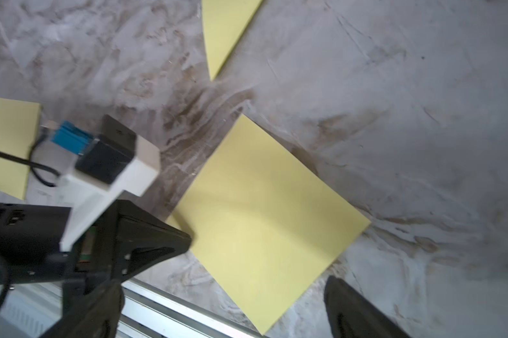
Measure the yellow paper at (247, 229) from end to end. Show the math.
Actual size ≈ 14.1 cm
Endpoints: (208, 271), (307, 168)
Size in pixels = √((307 - 208)² + (271 - 168)²) = 143 px
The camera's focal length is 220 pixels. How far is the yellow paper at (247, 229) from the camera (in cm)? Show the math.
Depth = focal length · actual size / size in pixels = 220 · 14.1 / 143 = 21.7 cm
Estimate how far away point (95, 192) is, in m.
0.140
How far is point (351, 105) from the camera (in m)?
0.195
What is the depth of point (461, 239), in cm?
16.4
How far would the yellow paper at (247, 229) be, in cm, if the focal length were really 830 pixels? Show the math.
Depth = focal length · actual size / size in pixels = 830 · 14.1 / 143 = 81.8 cm
